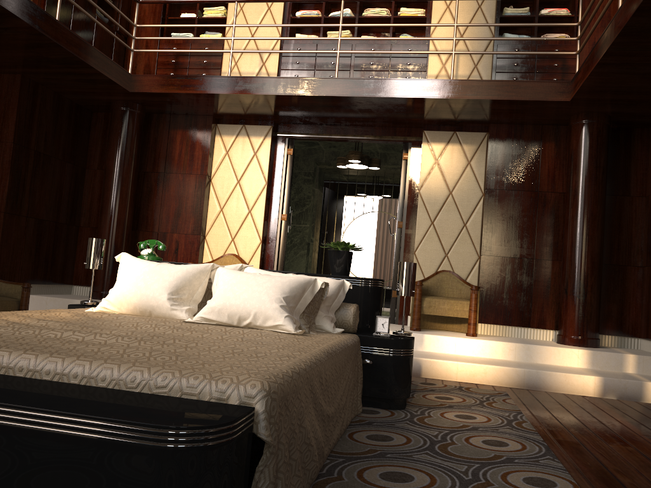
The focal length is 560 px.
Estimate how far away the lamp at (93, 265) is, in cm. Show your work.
Edges: (97, 237), (89, 305)
True size ~ 40.1 cm
Size in pixels = sqrt((97 - 89)**2 + (305 - 237)**2) = 68 px
Depth = focal length * true size / size in pixels = 560 * 40.1 / 68 = 330.2 cm
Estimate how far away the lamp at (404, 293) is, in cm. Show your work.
Edges: (408, 262), (402, 336)
True size ~ 39.5 cm
Size in pixels = sqrt((408 - 402)**2 + (336 - 262)**2) = 74 px
Depth = focal length * true size / size in pixels = 560 * 39.5 / 74 = 298.9 cm
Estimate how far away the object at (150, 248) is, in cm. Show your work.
Edges: (138, 248), (166, 248)
True size ~ 17.7 cm
Size in pixels = 166 - 138 = 28 px
Depth = focal length * true size / size in pixels = 560 * 17.7 / 28 = 354.0 cm
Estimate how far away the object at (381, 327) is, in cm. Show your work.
Edges: (381, 315), (381, 336)
True size ~ 10.7 cm
Size in pixels = 336 - 315 = 21 px
Depth = focal length * true size / size in pixels = 560 * 10.7 / 21 = 285.3 cm
